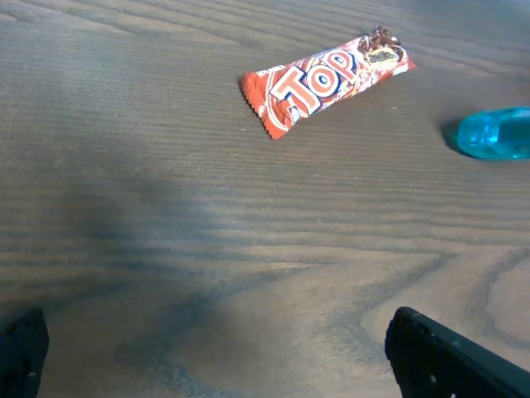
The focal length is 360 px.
<question>Is the translucent blue plastic bottle leftward or rightward of the gripper?</question>
<answer>Right, judging by the image.</answer>
<question>What forward advance puts the fingertips level with the translucent blue plastic bottle?</question>
<answer>About 19.2 centimetres.</answer>
